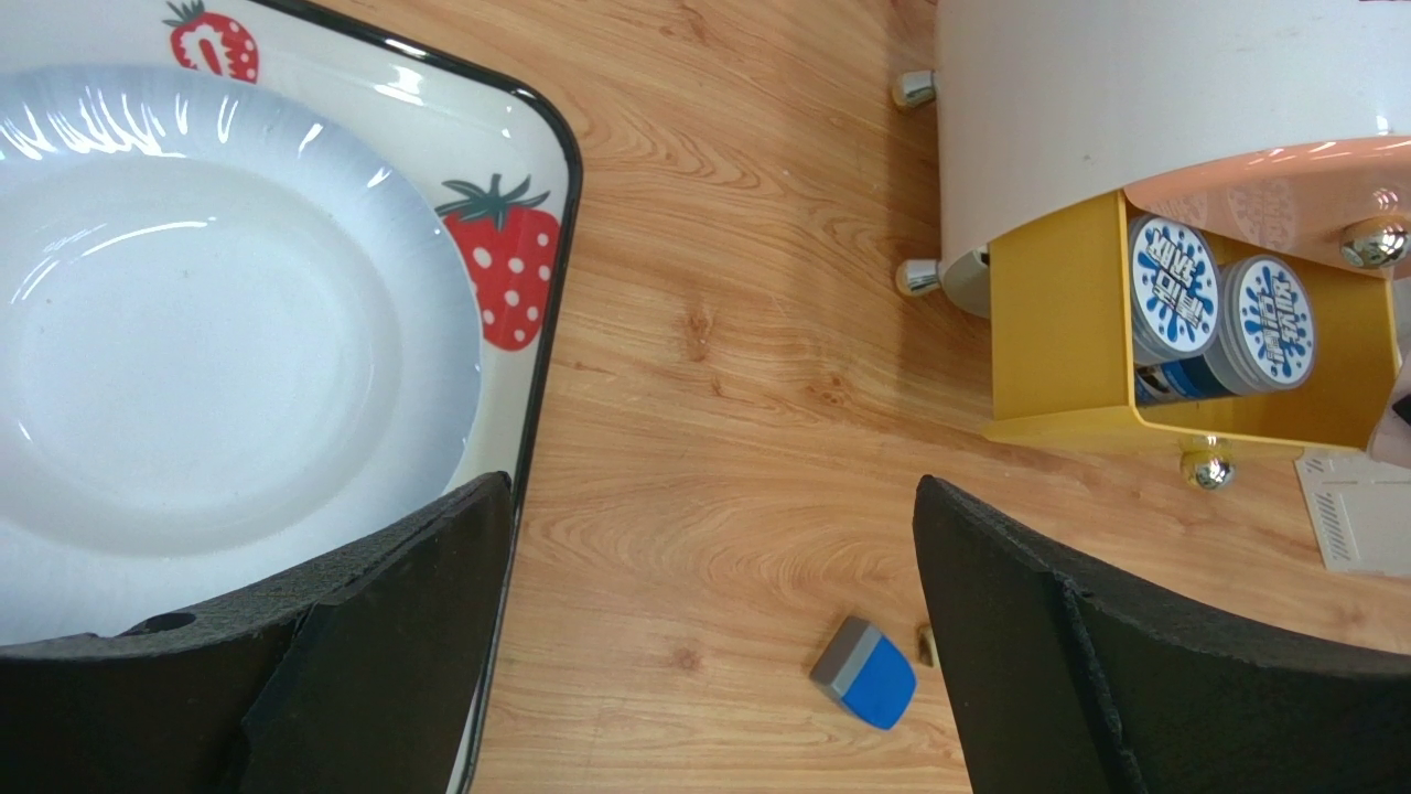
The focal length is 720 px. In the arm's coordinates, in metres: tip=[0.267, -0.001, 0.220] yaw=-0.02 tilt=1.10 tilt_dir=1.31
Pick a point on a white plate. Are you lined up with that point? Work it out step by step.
White plate: pixel (216, 332)
Spot straight below the gripper: (524, 511)
Error right in the picture ≈ -0.128 m
Error up in the picture ≈ 0.067 m
Picture right, in the arm's axes = (cos(yaw), sin(yaw)) = (cos(-0.02), sin(-0.02)) = (1.000, -0.020)
Picture up, in the arm's axes = (-sin(yaw), cos(yaw)) = (0.020, 1.000)
Move = error right * picture right + error up * picture up = -0.128 * (1.000, -0.020) + 0.067 * (0.020, 1.000) = (-0.127, 0.070) m
Target = tip + move = (0.267, -0.001) + (-0.127, 0.070) = (0.140, 0.069) m
Distance to move = sqrt((-0.127)^2 + 0.070^2) = 0.145 m
Lined up (within 0.02 m)? 0.145 >= 0.02, so no
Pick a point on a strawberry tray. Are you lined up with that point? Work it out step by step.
Strawberry tray: pixel (496, 150)
Spot straight below the gripper: (524, 511)
Error right in the picture ≈ -0.025 m
Error up in the picture ≈ 0.173 m
Picture right, in the arm's axes = (cos(yaw), sin(yaw)) = (cos(-0.02), sin(-0.02)) = (1.000, -0.020)
Picture up, in the arm's axes = (-sin(yaw), cos(yaw)) = (0.020, 1.000)
Move = error right * picture right + error up * picture up = -0.025 * (1.000, -0.020) + 0.173 * (0.020, 1.000) = (-0.022, 0.173) m
Target = tip + move = (0.267, -0.001) + (-0.022, 0.173) = (0.245, 0.172) m
Distance to move = sqrt((-0.022)^2 + 0.173^2) = 0.174 m
Lined up (within 0.02 m)? 0.174 >= 0.02, so no
